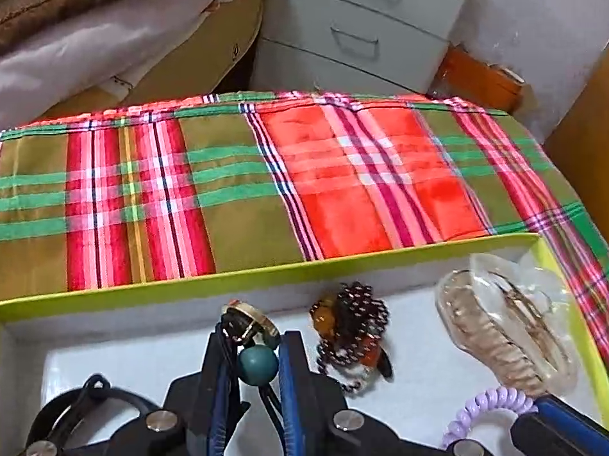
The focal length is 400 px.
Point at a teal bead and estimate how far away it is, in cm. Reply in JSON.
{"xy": [259, 363], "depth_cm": 10.9}
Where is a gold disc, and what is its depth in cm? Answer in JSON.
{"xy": [249, 318], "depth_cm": 11.8}
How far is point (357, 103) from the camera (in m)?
0.266
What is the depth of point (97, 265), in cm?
16.6
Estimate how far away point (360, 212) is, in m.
0.205
